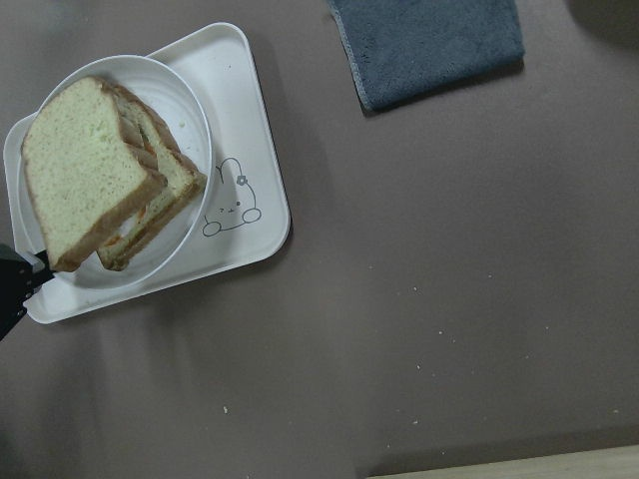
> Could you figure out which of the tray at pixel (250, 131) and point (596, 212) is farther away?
the tray at pixel (250, 131)
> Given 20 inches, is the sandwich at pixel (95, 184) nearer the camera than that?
yes
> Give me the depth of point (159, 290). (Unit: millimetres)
430 millimetres
